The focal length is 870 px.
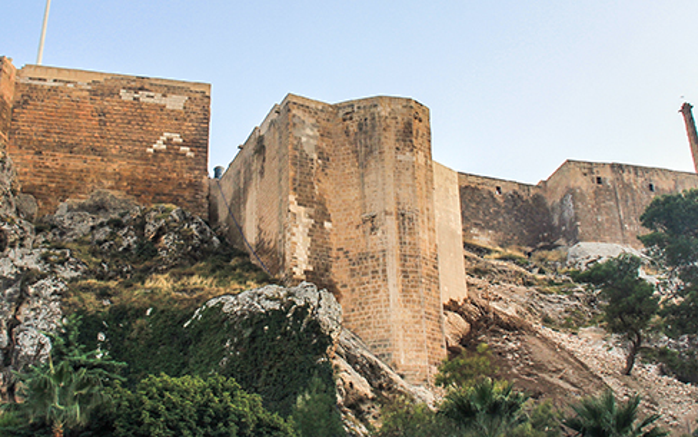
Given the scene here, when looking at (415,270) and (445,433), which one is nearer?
(445,433)

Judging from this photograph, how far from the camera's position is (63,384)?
651 inches

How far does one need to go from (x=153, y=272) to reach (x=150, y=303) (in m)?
2.56

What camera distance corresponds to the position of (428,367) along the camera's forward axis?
24.8 metres

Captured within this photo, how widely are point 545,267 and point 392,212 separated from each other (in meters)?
14.4

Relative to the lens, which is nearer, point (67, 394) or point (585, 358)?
point (67, 394)

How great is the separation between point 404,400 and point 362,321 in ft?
12.2

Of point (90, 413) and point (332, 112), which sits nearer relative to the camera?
point (90, 413)

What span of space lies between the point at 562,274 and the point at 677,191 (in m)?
10.8

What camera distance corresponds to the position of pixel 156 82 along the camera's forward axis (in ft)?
111

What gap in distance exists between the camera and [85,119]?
32.4m

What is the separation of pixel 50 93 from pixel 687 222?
25.3 m

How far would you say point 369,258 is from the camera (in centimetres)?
2611

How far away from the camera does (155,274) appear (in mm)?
27840

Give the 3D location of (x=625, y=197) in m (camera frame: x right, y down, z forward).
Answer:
(13.37, -1.06, 42.95)

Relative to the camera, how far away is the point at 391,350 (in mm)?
24776

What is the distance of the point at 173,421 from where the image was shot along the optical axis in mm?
18200

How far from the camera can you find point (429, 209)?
27.1 metres

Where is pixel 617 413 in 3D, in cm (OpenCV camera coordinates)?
(547, 396, 1839)

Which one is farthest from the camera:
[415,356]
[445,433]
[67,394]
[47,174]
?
[47,174]

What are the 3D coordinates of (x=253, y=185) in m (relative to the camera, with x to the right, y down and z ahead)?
(-3.26, -1.13, 29.79)

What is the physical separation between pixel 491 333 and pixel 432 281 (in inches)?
137

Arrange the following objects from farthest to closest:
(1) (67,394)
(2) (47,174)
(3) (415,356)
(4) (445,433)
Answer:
(2) (47,174) → (3) (415,356) → (4) (445,433) → (1) (67,394)
